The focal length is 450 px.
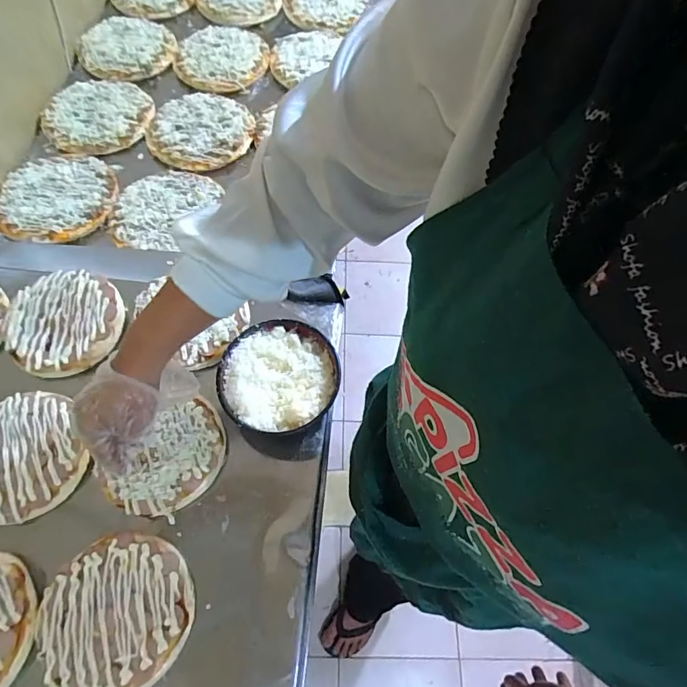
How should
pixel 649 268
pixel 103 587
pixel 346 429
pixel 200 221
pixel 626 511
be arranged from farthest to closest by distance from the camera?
pixel 346 429 > pixel 103 587 > pixel 200 221 > pixel 626 511 > pixel 649 268

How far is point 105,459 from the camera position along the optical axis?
452 millimetres

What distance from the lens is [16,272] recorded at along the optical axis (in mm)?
661

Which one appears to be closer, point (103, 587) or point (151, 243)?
point (103, 587)

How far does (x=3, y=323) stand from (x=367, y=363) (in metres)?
1.095

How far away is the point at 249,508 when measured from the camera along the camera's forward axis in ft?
1.722

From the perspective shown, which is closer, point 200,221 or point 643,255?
point 643,255

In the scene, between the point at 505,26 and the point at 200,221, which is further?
the point at 200,221

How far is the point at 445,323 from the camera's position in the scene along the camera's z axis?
23.6 centimetres

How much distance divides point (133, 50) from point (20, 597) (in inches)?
42.11

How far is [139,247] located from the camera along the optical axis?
751 millimetres

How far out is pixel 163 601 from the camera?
18.51 inches

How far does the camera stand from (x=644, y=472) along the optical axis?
0.150m

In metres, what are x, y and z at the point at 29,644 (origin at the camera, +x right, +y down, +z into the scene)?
(-0.322, 0.308, 0.456)

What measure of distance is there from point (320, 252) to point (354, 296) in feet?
3.940

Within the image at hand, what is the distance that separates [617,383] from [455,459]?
108 millimetres

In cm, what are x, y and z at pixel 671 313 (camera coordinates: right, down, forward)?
(9.6, -0.9, 13.1)

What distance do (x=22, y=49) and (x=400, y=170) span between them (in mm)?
1059

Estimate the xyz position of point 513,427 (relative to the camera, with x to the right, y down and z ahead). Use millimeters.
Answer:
(74, 36, 194)

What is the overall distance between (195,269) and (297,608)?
36.9 cm

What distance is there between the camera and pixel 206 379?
1.967 feet

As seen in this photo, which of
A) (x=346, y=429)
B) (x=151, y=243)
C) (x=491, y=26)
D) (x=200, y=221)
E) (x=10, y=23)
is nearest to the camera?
(x=491, y=26)

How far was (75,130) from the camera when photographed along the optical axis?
2.863 ft
